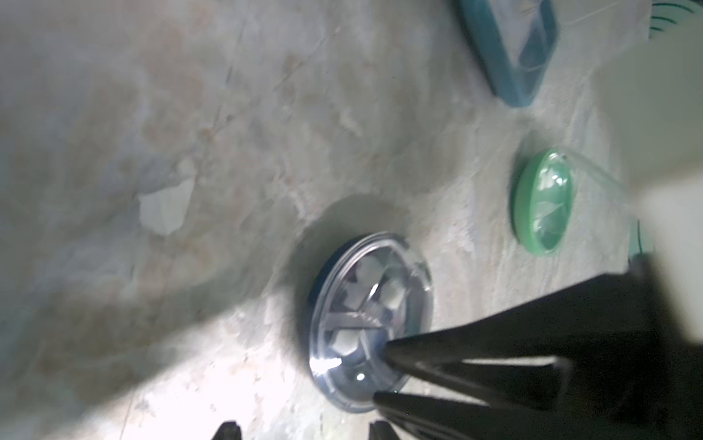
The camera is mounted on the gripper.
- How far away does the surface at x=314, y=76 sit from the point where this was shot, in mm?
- 136 millimetres
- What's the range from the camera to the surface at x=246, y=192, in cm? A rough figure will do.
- 12 centimetres
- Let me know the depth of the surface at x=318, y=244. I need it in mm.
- 142 millimetres
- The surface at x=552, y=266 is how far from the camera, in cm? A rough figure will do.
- 32 centimetres
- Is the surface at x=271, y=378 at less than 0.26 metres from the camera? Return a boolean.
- true
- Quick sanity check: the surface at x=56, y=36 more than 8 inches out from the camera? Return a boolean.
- false
